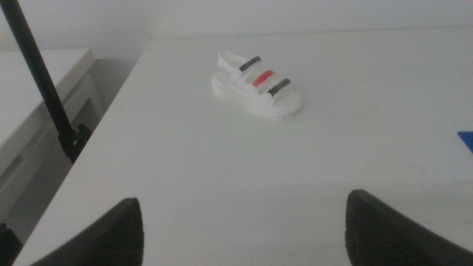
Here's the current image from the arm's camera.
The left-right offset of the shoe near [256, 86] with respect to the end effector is 2.0 cm right.
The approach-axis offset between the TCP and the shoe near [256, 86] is 28.3 cm.
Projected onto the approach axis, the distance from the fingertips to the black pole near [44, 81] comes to 32.1 cm.
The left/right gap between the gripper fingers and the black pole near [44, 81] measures 24.4 cm left.
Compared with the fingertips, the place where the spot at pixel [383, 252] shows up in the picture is lower.
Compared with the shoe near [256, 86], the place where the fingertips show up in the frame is lower.
